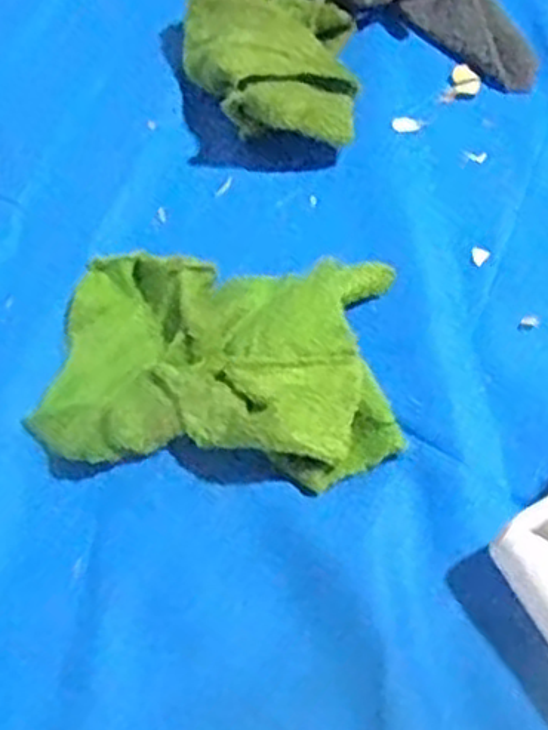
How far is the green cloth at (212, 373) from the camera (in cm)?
35.8
